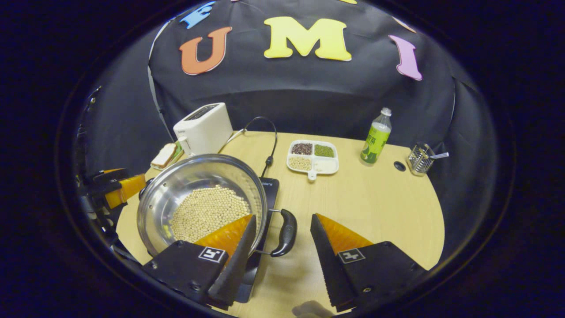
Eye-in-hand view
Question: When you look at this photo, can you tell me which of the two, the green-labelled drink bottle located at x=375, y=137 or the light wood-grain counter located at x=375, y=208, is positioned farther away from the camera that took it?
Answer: The green-labelled drink bottle.

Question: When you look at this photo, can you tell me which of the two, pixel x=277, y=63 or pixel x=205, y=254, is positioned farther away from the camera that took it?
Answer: Pixel x=277, y=63.

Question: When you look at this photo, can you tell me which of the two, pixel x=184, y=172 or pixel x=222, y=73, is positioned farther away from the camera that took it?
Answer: Pixel x=222, y=73.

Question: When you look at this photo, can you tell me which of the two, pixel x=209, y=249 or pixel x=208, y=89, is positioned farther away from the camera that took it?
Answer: Pixel x=208, y=89.

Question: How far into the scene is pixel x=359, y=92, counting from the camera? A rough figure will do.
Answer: About 0.47 m.

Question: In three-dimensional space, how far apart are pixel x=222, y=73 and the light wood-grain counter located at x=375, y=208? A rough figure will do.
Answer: About 0.79 m.

